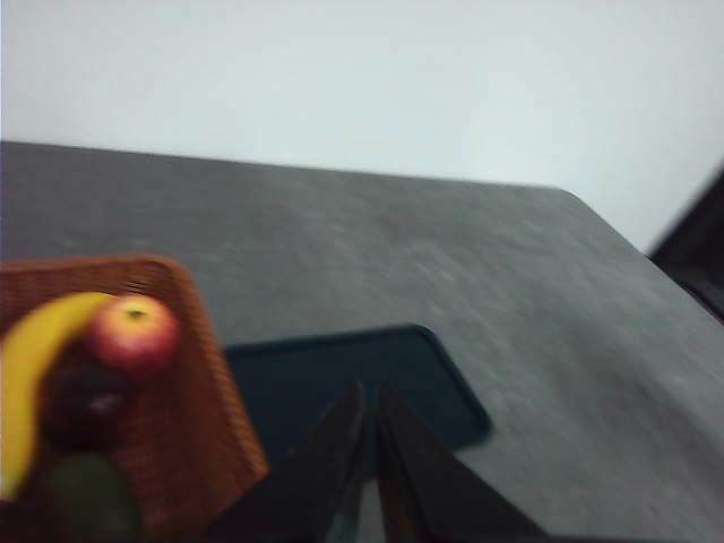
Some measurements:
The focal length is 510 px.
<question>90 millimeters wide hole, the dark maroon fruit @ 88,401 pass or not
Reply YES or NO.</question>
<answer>YES</answer>
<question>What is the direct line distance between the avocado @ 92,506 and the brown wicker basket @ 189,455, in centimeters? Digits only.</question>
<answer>10.2</answer>
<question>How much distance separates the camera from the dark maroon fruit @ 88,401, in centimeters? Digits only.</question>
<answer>35.5</answer>
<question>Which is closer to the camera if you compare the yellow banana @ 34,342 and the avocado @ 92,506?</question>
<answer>avocado</answer>
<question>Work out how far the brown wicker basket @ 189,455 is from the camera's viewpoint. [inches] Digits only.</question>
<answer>16.1</answer>
